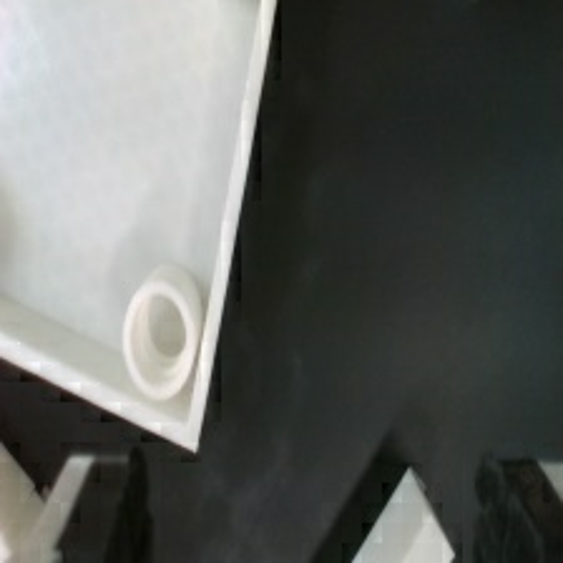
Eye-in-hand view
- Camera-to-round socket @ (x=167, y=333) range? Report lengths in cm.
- 20.7 centimetres
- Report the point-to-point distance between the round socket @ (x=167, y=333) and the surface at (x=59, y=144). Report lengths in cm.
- 7.4 centimetres
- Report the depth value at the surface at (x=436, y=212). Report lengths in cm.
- 22.0 centimetres
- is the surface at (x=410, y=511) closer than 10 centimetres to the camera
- No
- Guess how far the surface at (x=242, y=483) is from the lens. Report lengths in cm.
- 22.6 centimetres
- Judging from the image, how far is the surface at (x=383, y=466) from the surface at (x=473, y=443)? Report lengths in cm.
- 5.5 centimetres
